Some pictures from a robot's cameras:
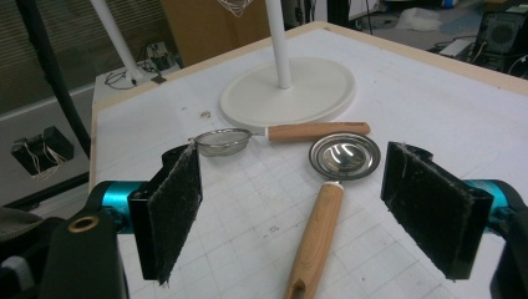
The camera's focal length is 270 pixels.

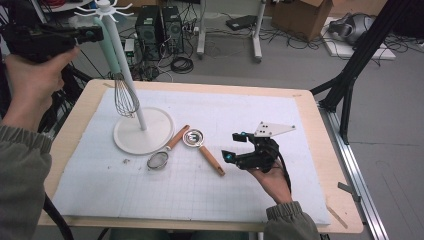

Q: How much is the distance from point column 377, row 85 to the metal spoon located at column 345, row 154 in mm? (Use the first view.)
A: Estimated: 171 mm.
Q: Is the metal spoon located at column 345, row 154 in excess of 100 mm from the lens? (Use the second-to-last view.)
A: Yes
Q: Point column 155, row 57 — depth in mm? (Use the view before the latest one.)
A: About 2145 mm from the camera.
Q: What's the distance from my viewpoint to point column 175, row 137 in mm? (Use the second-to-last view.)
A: Maybe 389 mm.
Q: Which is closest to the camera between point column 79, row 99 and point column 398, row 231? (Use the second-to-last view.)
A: It looks like point column 398, row 231 is nearer.
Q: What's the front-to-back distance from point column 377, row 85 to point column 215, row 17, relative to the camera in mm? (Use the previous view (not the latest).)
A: 1314 mm farther.
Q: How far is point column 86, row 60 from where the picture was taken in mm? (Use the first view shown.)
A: Somewhere near 2481 mm.
